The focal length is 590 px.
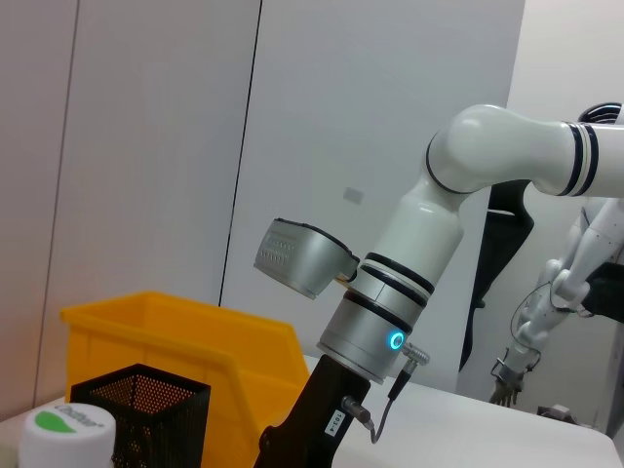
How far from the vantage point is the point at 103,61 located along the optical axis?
24.51 inches

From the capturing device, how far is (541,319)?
1.90m

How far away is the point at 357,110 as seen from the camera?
2.989 feet

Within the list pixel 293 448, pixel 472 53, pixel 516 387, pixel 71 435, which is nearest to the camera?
pixel 71 435

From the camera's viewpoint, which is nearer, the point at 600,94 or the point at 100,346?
the point at 100,346

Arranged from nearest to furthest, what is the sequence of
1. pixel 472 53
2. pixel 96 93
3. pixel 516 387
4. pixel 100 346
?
1. pixel 100 346
2. pixel 96 93
3. pixel 472 53
4. pixel 516 387

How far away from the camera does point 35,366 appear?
24.20 inches

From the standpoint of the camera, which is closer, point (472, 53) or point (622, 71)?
point (472, 53)

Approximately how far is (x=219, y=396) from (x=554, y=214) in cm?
225.9

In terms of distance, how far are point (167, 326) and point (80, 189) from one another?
17.2 centimetres

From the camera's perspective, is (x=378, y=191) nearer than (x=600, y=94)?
Yes

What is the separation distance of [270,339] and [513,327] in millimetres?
1638

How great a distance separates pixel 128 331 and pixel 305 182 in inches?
18.88

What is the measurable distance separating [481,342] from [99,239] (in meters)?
2.15

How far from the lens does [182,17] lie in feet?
2.43

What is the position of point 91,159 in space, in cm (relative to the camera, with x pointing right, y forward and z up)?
(-22.6, 63.1, 8.2)

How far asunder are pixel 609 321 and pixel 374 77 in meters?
1.91

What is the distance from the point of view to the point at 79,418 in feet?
0.70

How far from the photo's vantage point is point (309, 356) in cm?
95.3

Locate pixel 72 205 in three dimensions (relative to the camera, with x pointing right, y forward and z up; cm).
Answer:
(-24.1, 61.9, 3.2)

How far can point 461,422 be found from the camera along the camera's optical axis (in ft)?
2.47

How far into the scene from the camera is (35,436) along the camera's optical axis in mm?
199

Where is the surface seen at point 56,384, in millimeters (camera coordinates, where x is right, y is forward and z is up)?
(-270, 648, -160)
